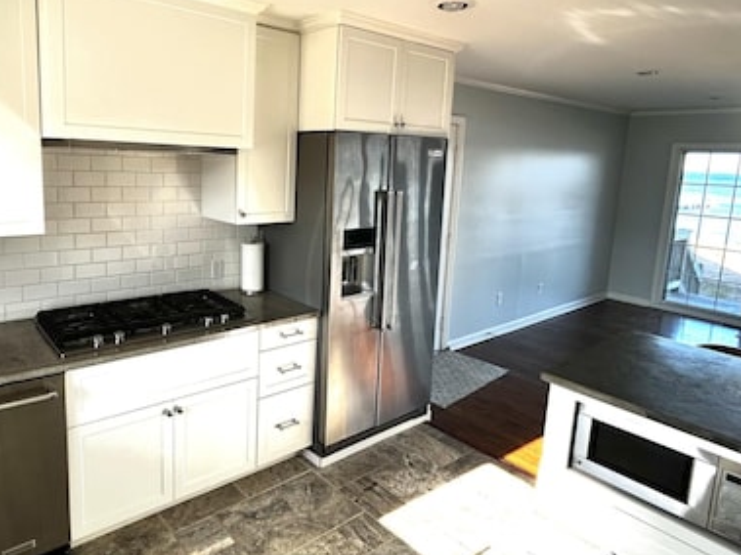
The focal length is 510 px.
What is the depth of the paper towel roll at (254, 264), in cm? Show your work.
Opposite edges: (252, 241), (252, 294)
True size ~ 31.4 cm
Apparent size = 294 - 241 = 53 px
Distance = focal length * true size / apparent size = 510 * 31.4 / 53 = 302.2 cm
